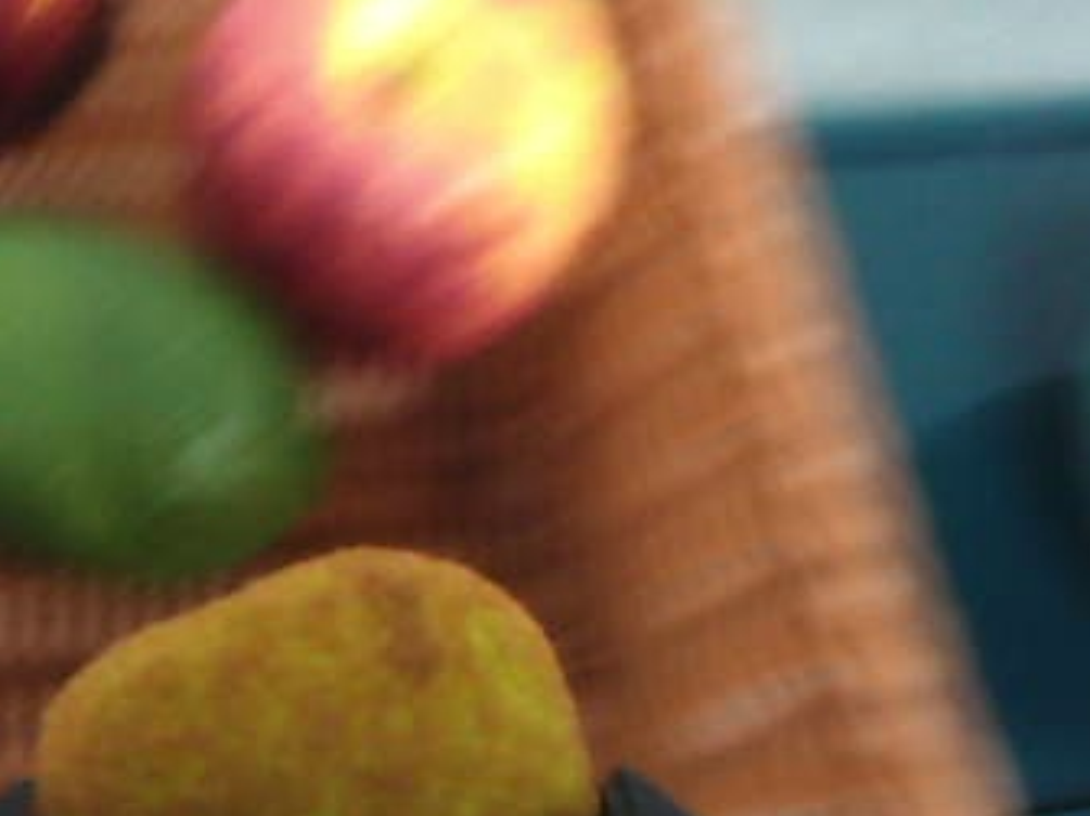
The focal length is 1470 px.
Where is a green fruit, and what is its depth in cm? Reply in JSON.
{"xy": [60, 381], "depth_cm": 21.5}
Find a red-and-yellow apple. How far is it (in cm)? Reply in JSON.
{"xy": [408, 105], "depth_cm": 21.9}
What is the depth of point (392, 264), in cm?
22.7
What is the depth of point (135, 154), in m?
0.29
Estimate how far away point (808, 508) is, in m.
0.22
